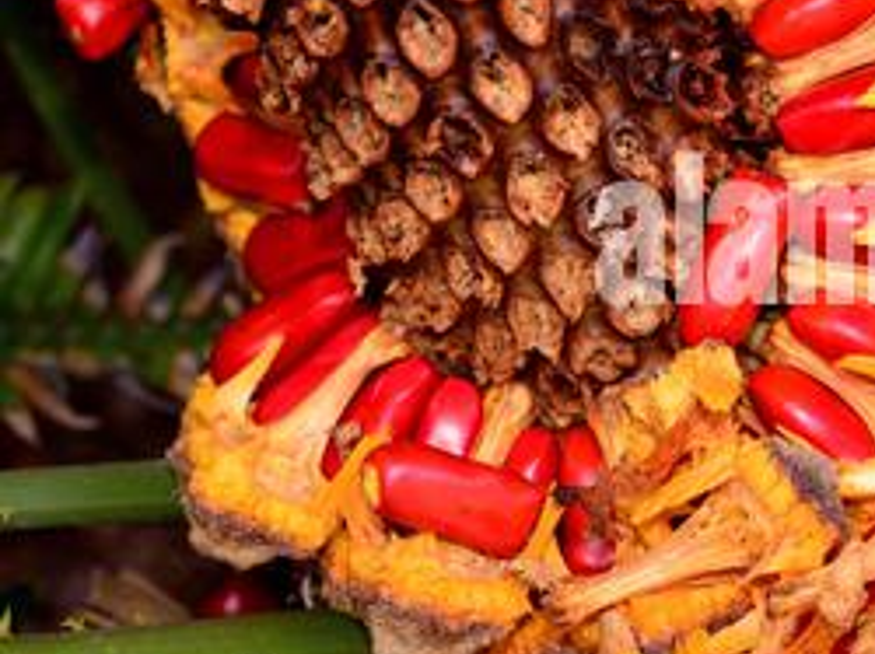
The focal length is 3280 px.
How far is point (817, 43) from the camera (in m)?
0.685
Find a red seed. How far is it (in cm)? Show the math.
Position in the image: (456, 498)
Edges: (369, 466), (533, 526)
Apparent size = √((533 − 369)² + (526 − 466)²) = 175 px
Real size ≈ 3.6 cm
Distance = focal length × real size ÷ apparent size = 3280 × 3.6 ÷ 175 = 67.5 cm
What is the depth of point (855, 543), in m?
0.661
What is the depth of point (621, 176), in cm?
67.1
